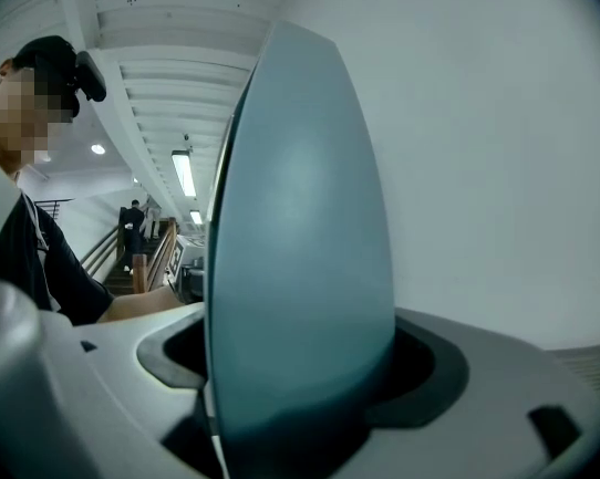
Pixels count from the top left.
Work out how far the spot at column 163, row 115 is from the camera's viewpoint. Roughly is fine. 116 cm
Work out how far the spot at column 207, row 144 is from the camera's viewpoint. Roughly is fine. 179 cm
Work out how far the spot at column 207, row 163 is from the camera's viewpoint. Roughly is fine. 221 cm
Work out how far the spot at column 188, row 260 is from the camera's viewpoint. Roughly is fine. 25 cm
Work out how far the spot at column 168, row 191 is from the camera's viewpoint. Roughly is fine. 286 cm
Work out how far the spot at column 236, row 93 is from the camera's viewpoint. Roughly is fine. 116 cm
